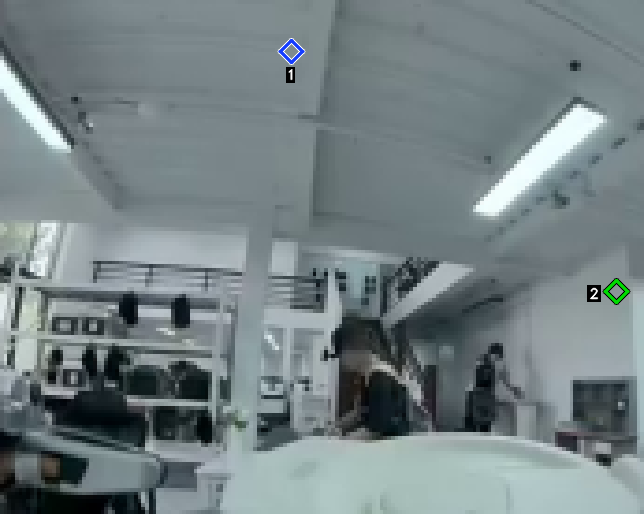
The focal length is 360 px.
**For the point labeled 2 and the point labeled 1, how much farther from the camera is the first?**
0.98 meters

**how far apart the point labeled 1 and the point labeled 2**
3.80 meters

